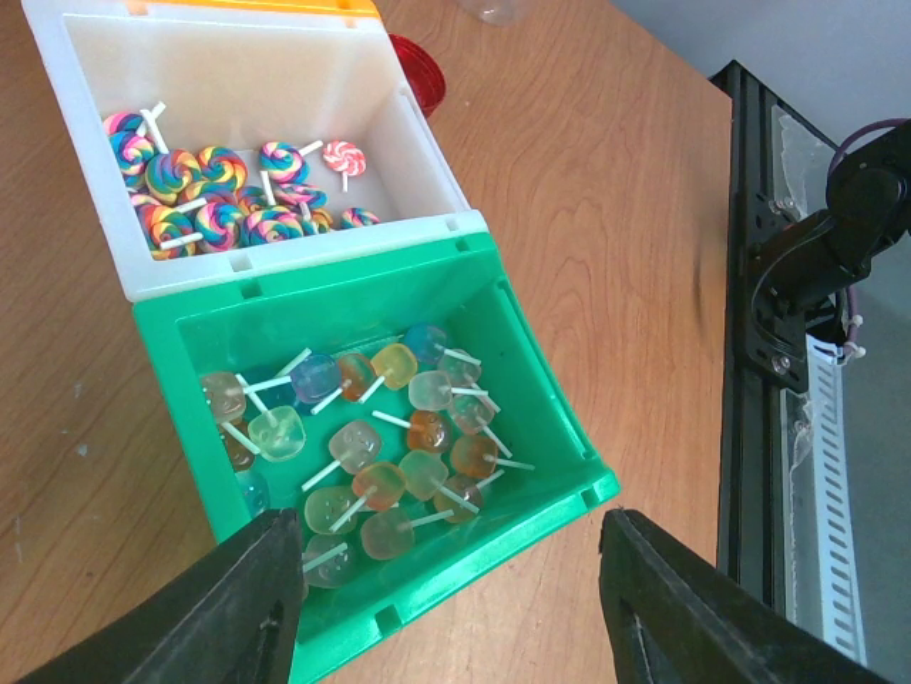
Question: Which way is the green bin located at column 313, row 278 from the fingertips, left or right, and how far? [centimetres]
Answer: left 5.0 cm

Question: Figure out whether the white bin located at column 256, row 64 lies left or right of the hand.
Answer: left

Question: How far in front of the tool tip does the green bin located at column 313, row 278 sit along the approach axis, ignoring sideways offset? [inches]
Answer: 4.6 in

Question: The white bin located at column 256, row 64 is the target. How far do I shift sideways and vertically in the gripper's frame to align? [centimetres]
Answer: left 8.9 cm, then up 8.1 cm

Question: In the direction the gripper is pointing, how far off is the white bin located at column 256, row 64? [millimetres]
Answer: 204 mm

